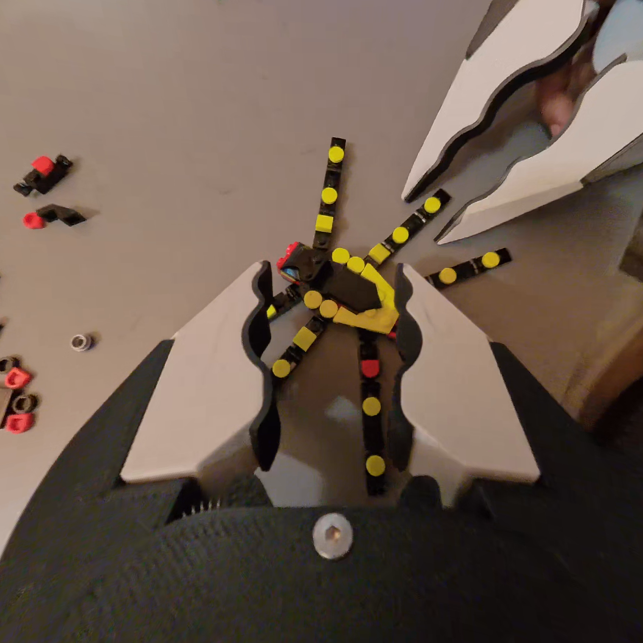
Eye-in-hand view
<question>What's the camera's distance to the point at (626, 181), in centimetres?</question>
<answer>approx. 18.6 centimetres</answer>
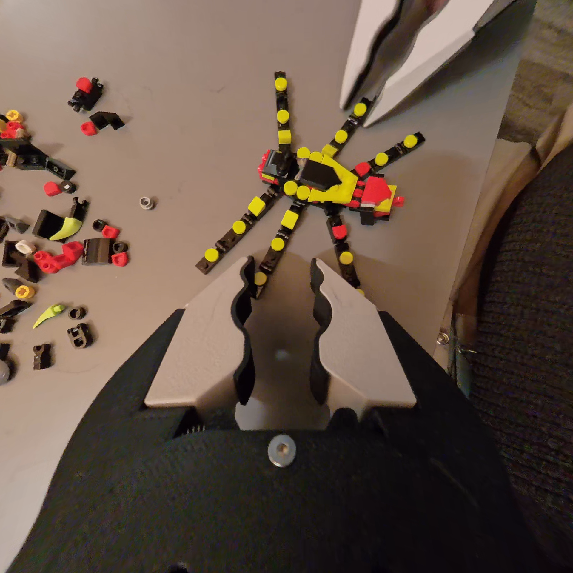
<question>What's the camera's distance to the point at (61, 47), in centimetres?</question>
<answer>approx. 17.2 centimetres</answer>
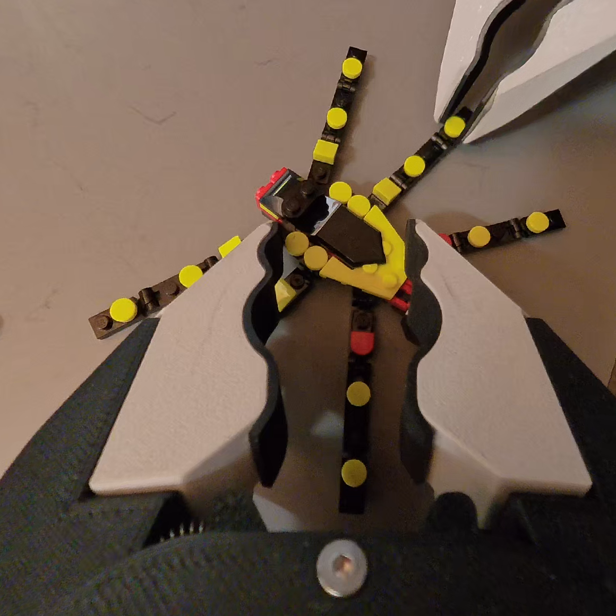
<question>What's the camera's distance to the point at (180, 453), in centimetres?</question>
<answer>approx. 7.1 centimetres</answer>
